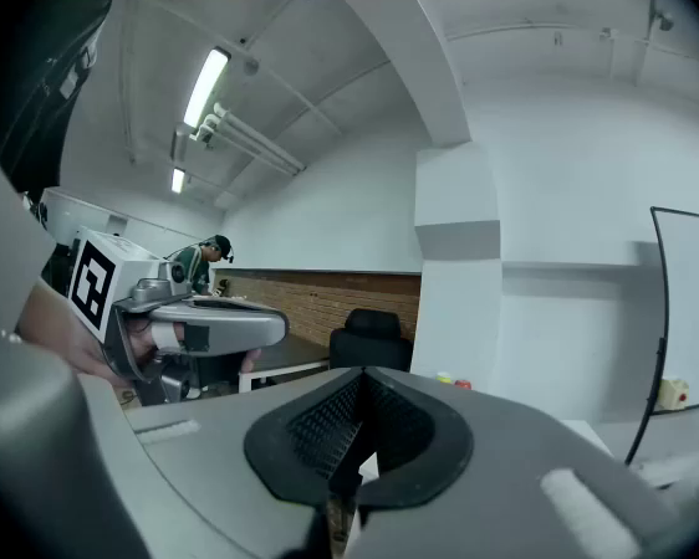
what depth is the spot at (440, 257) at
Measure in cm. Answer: Roughly 91.8 cm.
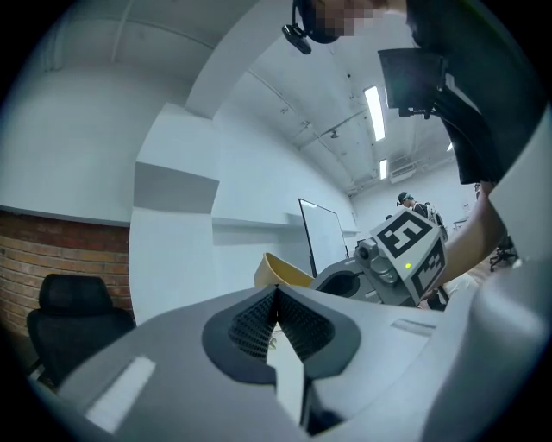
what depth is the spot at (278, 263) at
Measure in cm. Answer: Roughly 25.2 cm.
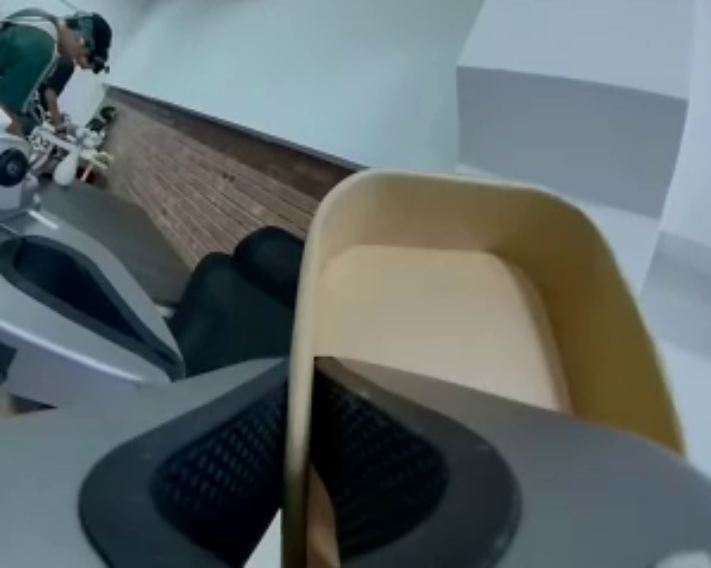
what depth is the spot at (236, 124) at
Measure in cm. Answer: Roughly 137.3 cm.
